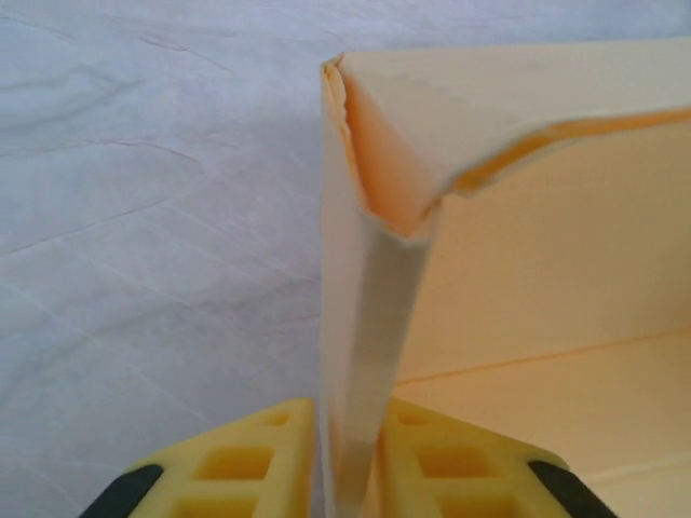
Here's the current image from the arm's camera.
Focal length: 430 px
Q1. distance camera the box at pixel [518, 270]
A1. 12.6cm

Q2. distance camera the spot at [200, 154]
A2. 18.0cm

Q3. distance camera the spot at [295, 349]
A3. 14.6cm

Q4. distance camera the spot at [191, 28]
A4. 21.3cm

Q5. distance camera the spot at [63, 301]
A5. 15.0cm

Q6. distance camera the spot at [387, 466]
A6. 6.6cm

